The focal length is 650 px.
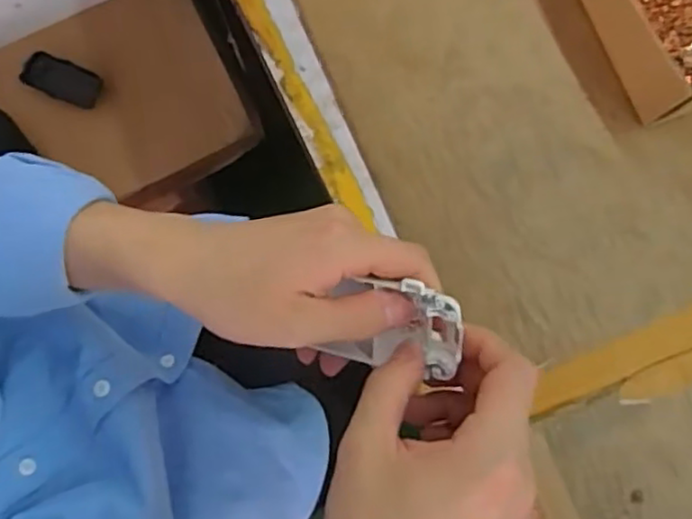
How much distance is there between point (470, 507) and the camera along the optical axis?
0.881 ft

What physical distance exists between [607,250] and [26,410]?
0.403m

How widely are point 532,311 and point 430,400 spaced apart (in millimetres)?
139

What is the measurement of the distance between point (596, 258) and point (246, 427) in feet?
0.923

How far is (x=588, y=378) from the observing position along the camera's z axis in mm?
437

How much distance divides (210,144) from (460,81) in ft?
1.675

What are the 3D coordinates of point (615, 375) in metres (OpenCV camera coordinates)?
(0.173, 0.071, 0.436)

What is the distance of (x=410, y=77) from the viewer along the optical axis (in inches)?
18.16

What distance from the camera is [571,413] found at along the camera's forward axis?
43.7 cm

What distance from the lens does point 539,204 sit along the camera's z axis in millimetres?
450

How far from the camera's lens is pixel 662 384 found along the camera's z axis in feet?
1.428

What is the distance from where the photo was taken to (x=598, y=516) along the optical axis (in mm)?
433

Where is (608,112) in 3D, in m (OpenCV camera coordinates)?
(0.187, -0.106, 0.457)

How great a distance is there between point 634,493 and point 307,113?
327mm

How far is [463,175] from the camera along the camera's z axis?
1.500 feet

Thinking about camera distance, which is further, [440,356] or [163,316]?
[163,316]

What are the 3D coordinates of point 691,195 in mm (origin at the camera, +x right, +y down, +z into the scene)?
(235, -46, 446)

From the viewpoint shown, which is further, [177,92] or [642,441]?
[177,92]

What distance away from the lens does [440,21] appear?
463 millimetres

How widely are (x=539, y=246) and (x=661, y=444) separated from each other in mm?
143

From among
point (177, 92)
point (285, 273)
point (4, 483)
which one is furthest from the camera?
point (177, 92)

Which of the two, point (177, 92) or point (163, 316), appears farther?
point (177, 92)

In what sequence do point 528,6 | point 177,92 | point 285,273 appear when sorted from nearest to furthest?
1. point 285,273
2. point 528,6
3. point 177,92
